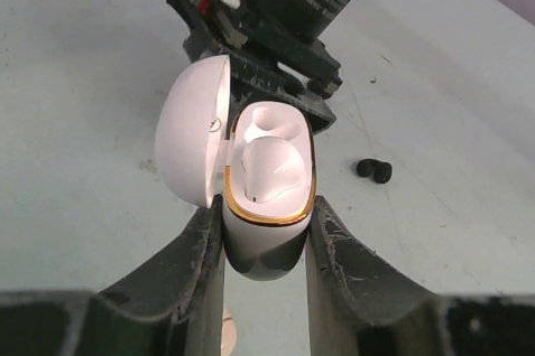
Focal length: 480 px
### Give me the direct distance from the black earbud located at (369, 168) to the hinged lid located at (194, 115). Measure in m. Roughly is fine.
approx 0.27 m

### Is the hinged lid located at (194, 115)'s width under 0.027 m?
yes

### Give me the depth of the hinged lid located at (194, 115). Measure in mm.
The depth is 111 mm.

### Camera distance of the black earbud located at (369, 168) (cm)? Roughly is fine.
It's roughly 36 cm from the lens.

